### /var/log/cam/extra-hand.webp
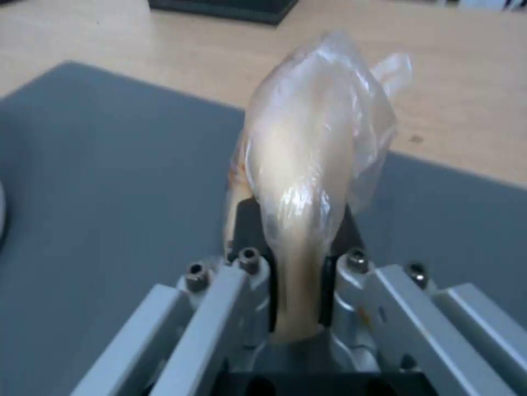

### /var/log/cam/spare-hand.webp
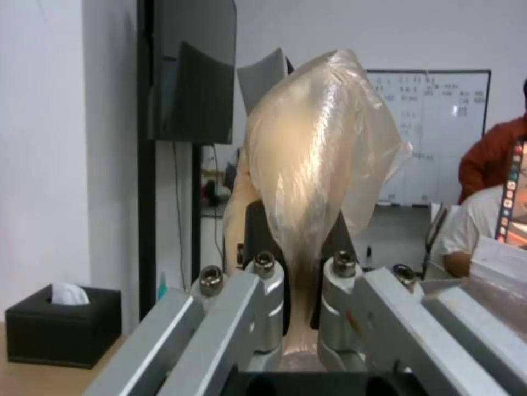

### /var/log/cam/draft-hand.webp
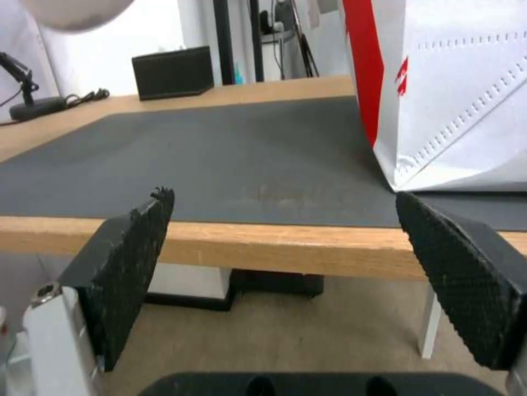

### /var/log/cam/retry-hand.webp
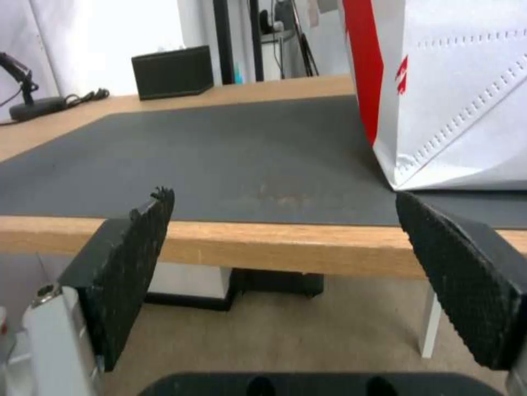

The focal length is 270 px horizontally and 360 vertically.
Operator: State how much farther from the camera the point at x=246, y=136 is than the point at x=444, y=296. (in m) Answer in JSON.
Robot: {"result_m": 0.349}
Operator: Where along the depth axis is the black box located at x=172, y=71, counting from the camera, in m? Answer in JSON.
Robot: {"result_m": 0.773}
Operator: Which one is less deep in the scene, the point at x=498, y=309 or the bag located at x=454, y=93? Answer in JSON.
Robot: {"result": "point at x=498, y=309"}
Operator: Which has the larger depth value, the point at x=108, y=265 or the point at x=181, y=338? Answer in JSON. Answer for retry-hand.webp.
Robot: {"result": "point at x=181, y=338"}
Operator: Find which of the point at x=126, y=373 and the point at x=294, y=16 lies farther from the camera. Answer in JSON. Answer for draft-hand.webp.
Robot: {"result": "point at x=294, y=16"}
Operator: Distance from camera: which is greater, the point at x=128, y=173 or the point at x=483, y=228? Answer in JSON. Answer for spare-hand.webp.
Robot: {"result": "point at x=483, y=228"}
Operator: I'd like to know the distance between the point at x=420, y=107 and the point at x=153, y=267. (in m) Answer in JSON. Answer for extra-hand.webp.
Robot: {"result_m": 0.195}
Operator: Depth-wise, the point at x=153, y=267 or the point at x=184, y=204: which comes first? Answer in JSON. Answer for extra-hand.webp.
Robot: {"result": "point at x=153, y=267"}
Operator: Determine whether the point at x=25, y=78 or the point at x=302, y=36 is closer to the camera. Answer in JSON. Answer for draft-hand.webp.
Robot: {"result": "point at x=25, y=78"}
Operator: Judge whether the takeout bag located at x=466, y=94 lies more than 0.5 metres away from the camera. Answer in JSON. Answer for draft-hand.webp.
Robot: {"result": false}
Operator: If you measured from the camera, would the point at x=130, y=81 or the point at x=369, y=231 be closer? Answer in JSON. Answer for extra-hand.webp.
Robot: {"result": "point at x=369, y=231"}
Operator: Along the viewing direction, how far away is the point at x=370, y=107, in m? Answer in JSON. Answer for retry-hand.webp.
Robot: {"result_m": 0.263}
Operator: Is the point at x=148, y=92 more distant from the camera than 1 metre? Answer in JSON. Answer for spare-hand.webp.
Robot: {"result": false}
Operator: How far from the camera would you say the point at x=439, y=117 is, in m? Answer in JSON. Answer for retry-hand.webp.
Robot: {"result_m": 0.231}
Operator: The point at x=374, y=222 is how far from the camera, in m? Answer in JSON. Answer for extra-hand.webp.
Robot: {"result_m": 0.140}
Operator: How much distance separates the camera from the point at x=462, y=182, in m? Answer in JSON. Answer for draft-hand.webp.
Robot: {"result_m": 0.240}
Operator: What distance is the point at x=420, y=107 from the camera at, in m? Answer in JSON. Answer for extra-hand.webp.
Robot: {"result_m": 0.193}
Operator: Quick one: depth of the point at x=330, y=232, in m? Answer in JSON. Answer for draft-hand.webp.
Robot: {"result_m": 0.240}
